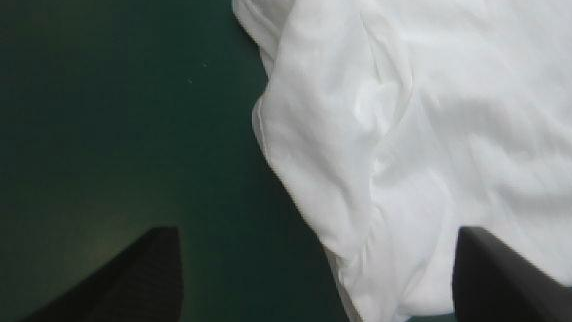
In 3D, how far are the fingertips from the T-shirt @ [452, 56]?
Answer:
Close to 8.6 in.
